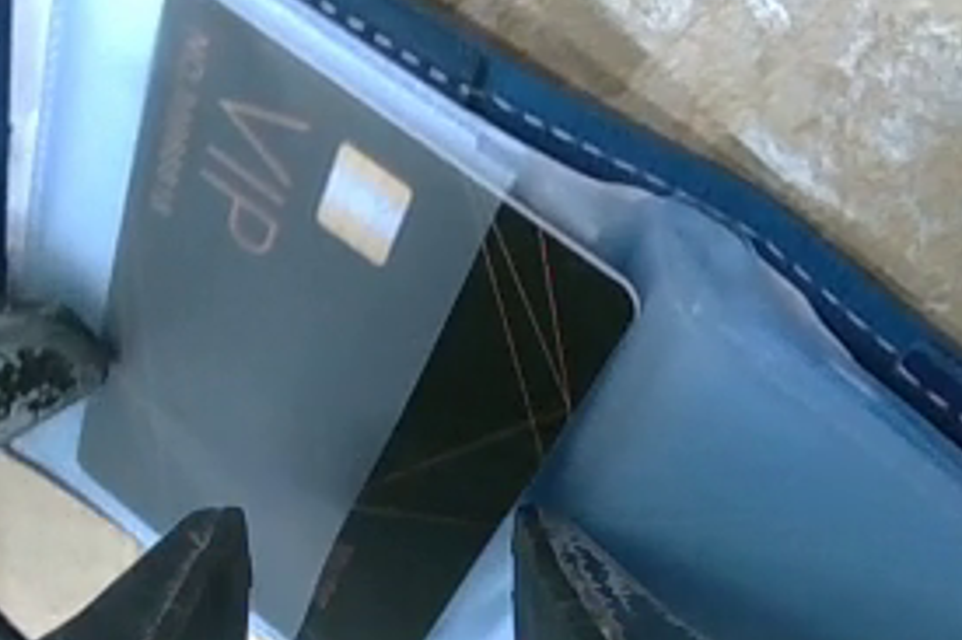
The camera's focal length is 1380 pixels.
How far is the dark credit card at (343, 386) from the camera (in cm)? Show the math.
Physical size ≈ 5.4 cm
Edge pixels: (121, 231), (512, 503)
Size in the image = √((512 - 121)² + (503 - 231)²) = 476 px
Depth = focal length × physical size / size in the image = 1380 × 5.4 / 476 = 15.7 cm
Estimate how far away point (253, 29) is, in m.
0.13
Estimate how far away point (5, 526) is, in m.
0.26
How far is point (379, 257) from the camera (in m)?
0.14
